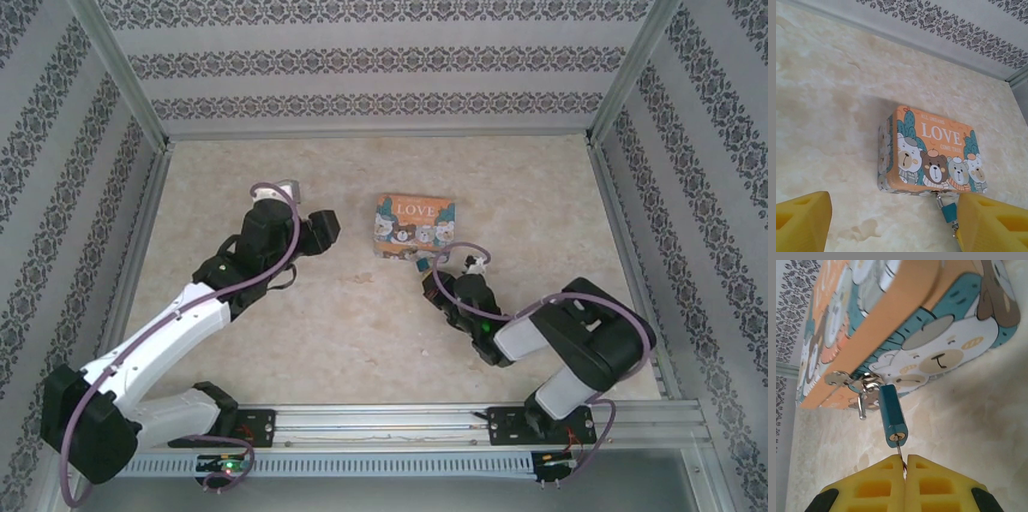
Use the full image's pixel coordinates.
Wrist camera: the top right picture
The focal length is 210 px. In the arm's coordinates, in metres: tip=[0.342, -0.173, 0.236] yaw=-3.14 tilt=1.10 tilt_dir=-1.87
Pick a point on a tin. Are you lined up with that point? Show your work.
Tin: pixel (933, 152)
Going straight down, the gripper lands at: (805, 236)
Offset right in the picture: about 0.152 m
Offset up in the picture: about 0.120 m
Picture right, in the arm's axes = (cos(yaw), sin(yaw)) = (cos(-3.14), sin(-3.14)) = (-1.000, -0.002)
Picture up, in the arm's axes = (-sin(yaw), cos(yaw)) = (0.002, -1.000)
Move = offset right * picture right + offset up * picture up = 0.152 * (-1.000, -0.002) + 0.120 * (0.002, -1.000) = (-0.152, -0.120) m
Goal = tip + move = (0.342, -0.173) + (-0.152, -0.120) = (0.190, -0.293) m
Length of the move = sqrt((-0.152)^2 + (-0.120)^2) = 0.194 m
Lined up (within 0.02 m)? 0.194 >= 0.02, so no
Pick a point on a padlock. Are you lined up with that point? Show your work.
Padlock: pixel (949, 211)
Going straight down, the gripper lands at: (805, 236)
Offset right in the picture: about 0.199 m
Offset up in the picture: about 0.041 m
Picture right, in the arm's axes = (cos(yaw), sin(yaw)) = (cos(-3.14), sin(-3.14)) = (-1.000, -0.002)
Picture up, in the arm's axes = (-sin(yaw), cos(yaw)) = (0.002, -1.000)
Move = offset right * picture right + offset up * picture up = 0.199 * (-1.000, -0.002) + 0.041 * (0.002, -1.000) = (-0.199, -0.041) m
Goal = tip + move = (0.342, -0.173) + (-0.199, -0.041) = (0.143, -0.214) m
Length of the move = sqrt((-0.199)^2 + (-0.041)^2) = 0.203 m
Lined up (within 0.02 m)? 0.203 >= 0.02, so no
